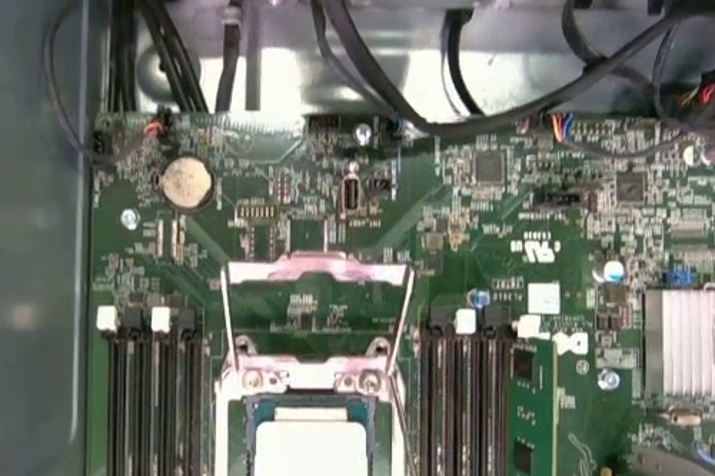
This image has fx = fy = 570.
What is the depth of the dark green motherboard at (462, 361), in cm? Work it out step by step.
Real span ~ 23.8 cm
Edge pixels: (89, 345), (689, 371)
Apparent span = sqrt((689 - 89)**2 + (371 - 345)**2) = 601 px
Distance from the camera = focal length * real span / apparent span = 570 * 23.8 / 601 = 22.6 cm
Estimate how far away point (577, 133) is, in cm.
23.2
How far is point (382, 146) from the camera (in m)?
0.232
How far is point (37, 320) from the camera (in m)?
0.191
